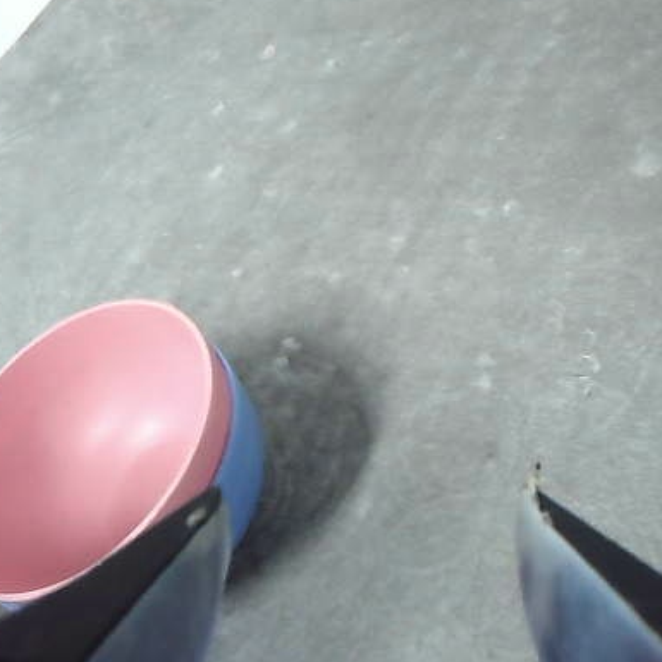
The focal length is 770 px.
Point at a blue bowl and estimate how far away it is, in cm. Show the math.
Pixel: (239, 478)
Opposite edges: (236, 544), (242, 386)
Size in pixels = √((242 - 236)² + (544 - 386)²) = 158 px
Actual size ≈ 7.4 cm
Distance = focal length · actual size / size in pixels = 770 · 7.4 / 158 = 36.1 cm
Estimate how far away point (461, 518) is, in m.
0.355
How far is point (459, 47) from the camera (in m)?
0.557
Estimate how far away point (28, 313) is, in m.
0.592
